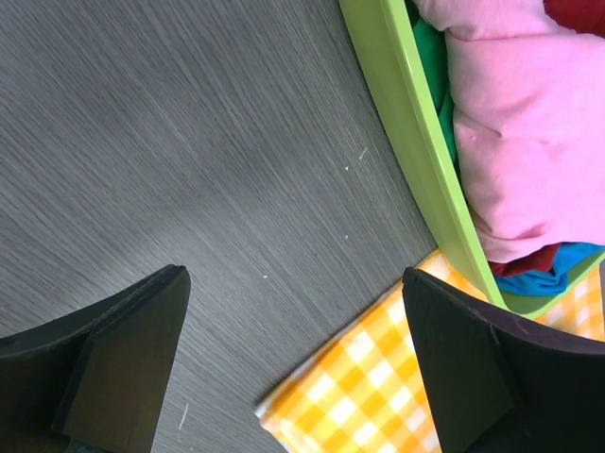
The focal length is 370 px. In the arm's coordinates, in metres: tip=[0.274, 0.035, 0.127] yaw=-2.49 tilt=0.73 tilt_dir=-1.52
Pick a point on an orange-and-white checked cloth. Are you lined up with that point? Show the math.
Orange-and-white checked cloth: at (355, 398)
Where the gripper would land if lowered vertically: (218, 211)
Gap right in the image ≈ 0.124 m
Gap up in the image ≈ -0.204 m
Image right, in the arm's axes = (cos(yaw), sin(yaw)) = (cos(-2.49), sin(-2.49)) = (-0.795, -0.606)
Image up, in the arm's axes = (-sin(yaw), cos(yaw)) = (0.606, -0.795)
Move = gap right · image right + gap up · image up = 0.124 · (-0.795, -0.606) + (-0.204) · (0.606, -0.795) = (-0.222, 0.087) m
New position = tip + move = (0.274, 0.035) + (-0.222, 0.087) = (0.052, 0.122) m
Distance to move = √((-0.222)² + 0.087²) = 0.238 m
Lined up (within 0.02 m)? 0.238 ≥ 0.02, so no
